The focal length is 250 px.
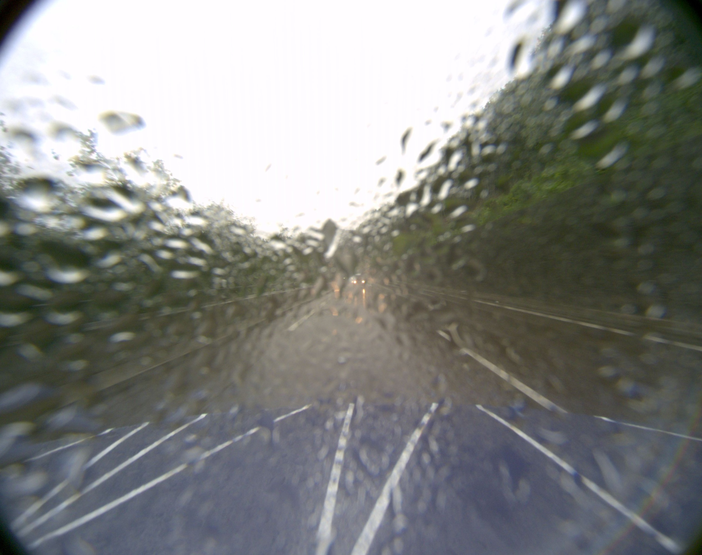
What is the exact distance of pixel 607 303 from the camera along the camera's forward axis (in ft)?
24.7

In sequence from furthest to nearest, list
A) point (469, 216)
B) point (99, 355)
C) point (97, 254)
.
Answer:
point (469, 216), point (97, 254), point (99, 355)

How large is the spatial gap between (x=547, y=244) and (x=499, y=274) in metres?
3.31

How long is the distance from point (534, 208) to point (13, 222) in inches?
833

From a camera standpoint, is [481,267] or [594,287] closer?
[594,287]

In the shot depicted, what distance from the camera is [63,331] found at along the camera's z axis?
7.35 meters

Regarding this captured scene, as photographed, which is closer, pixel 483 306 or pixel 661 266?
pixel 661 266

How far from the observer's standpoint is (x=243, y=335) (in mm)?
6797

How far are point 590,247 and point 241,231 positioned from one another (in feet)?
58.8

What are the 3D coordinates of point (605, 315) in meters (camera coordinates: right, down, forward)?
(7.19, 1.01, 6.99)

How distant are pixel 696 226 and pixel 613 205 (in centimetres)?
254

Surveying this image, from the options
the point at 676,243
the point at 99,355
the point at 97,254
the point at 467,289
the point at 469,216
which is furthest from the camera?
the point at 469,216

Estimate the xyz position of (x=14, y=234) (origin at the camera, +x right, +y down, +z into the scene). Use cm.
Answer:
(-1194, -163, 871)

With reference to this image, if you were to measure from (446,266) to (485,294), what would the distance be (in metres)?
9.07

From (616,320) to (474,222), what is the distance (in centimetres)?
2417

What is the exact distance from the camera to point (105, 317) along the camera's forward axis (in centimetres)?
808

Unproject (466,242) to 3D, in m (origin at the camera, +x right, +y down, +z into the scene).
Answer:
(8.99, -2.97, 19.38)

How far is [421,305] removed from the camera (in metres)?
11.7

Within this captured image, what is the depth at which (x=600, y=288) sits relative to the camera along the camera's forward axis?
313 inches

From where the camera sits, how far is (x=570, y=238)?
378 inches

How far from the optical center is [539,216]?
38.6 ft

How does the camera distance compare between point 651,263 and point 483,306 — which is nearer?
point 651,263

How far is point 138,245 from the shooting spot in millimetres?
10227
